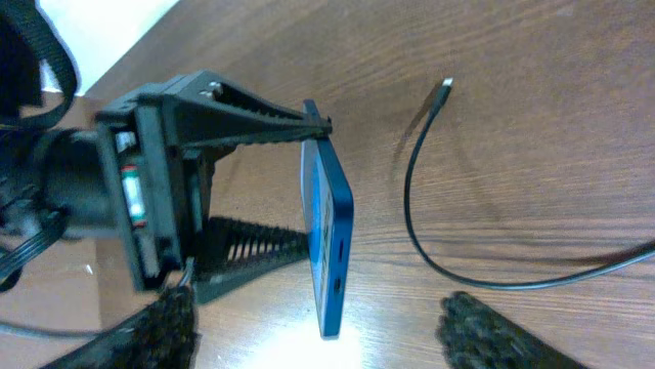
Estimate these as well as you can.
Could you estimate how far the spot at (114, 73) is from the camera, in centimetres? Just the number.

70.4

Find the distance between the spot at (556, 59) and the camera. Measure in centimetres. Just the number.

22.3

50 cm: is the spot at (104, 326) farther than that from the camera?

Yes.

Is the spot at (273, 64) or the spot at (96, 37) the nearer one?

spot at (273, 64)

Report the depth value at the spot at (511, 179). Measure in centimetres. Just the number.

24.0

